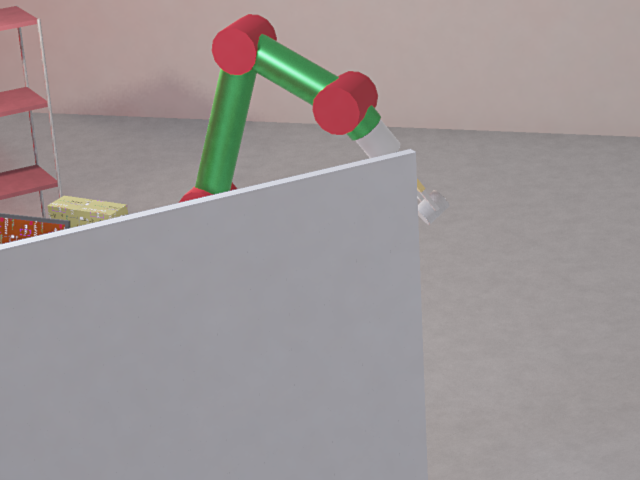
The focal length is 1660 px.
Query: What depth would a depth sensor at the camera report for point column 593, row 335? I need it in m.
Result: 5.07
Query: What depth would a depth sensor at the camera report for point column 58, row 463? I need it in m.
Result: 2.99
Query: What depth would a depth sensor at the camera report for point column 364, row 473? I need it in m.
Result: 3.32
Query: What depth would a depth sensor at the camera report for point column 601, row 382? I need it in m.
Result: 4.79
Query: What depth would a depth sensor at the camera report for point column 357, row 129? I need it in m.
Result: 3.44
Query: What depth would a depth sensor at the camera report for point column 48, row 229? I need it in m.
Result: 3.50
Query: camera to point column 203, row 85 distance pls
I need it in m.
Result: 7.14
